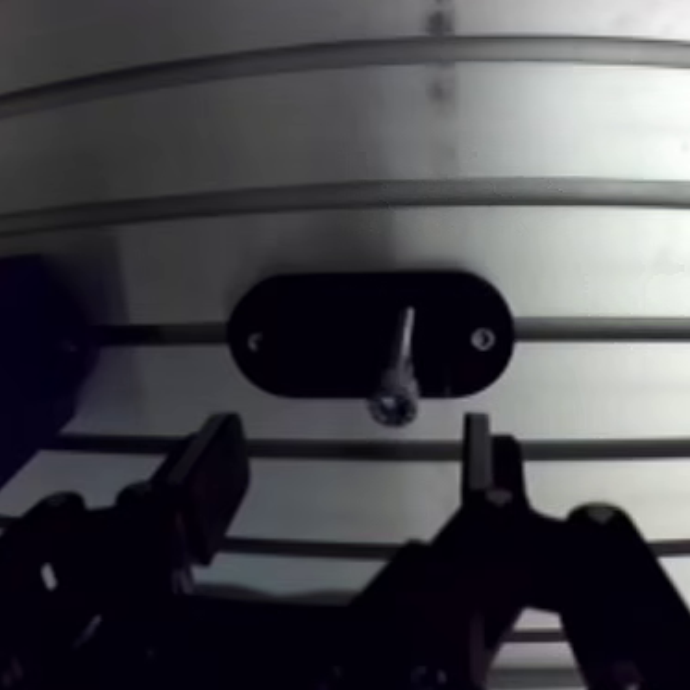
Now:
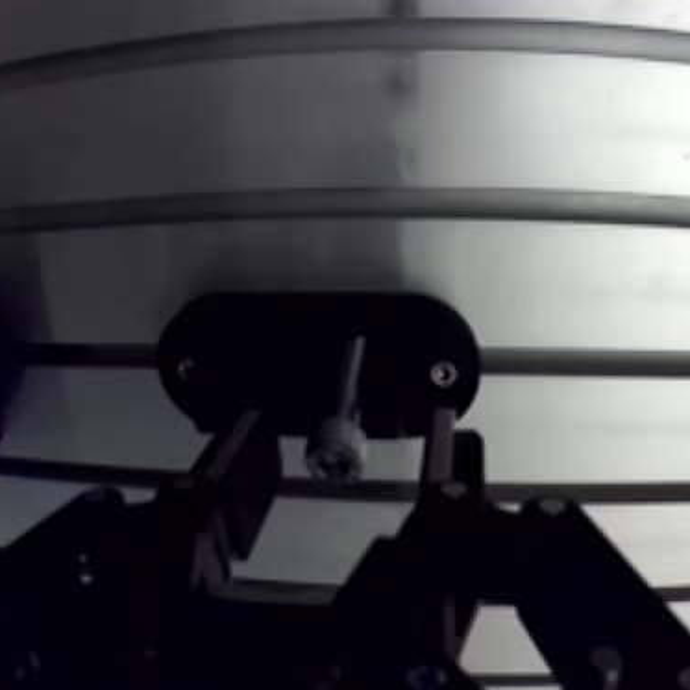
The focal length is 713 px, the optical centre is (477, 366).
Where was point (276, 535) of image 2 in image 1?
[331, 496]
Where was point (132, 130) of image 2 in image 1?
[204, 133]
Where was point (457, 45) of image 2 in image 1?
[488, 57]
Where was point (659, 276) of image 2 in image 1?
[667, 252]
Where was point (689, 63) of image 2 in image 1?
[685, 67]
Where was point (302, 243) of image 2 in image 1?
[357, 229]
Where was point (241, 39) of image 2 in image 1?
[300, 55]
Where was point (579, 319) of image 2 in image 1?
[599, 290]
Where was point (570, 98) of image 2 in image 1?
[585, 100]
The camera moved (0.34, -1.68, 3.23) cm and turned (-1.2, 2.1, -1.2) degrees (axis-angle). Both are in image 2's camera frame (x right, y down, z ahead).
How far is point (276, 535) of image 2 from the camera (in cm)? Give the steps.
Match in image 1: (331, 496)
Lens distortion: too large to triangulate
Estimated depth ≈ 25.2 cm
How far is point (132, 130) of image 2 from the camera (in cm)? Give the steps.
Match in image 1: (204, 133)
Lens distortion: too large to triangulate
Estimated depth ≈ 19.1 cm
